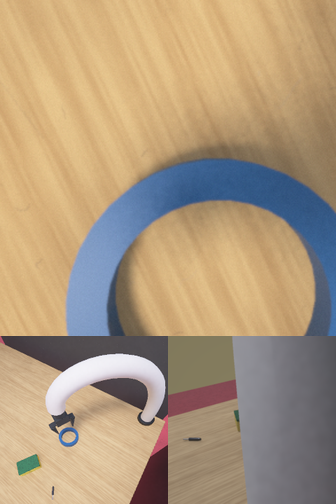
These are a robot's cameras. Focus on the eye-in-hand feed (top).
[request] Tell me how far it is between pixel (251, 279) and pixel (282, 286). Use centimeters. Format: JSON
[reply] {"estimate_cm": 1.2}
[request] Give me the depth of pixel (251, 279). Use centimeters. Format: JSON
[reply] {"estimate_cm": 20.7}
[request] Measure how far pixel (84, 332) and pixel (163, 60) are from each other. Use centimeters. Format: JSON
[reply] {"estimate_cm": 10.0}
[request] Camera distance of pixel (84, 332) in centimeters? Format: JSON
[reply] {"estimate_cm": 18.6}
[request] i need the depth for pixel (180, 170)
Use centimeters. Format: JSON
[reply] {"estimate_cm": 18.2}
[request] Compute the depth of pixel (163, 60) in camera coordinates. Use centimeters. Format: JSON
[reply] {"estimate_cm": 20.5}
